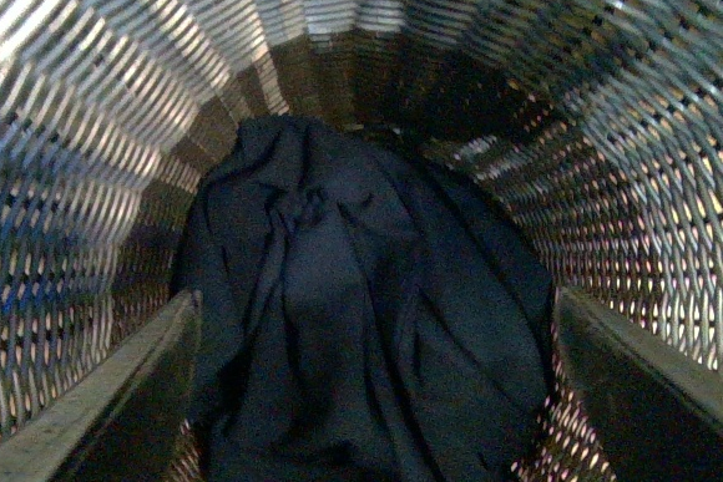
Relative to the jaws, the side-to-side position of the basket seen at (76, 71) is 11.9 centimetres to the left.
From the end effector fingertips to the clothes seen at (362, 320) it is 20.7 centimetres.
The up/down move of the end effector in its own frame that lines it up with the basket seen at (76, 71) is 0.5 centimetres up.
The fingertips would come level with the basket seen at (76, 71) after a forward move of 14.1 centimetres.
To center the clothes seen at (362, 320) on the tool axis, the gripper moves 1.4 centimetres to the right and 14.9 centimetres down.
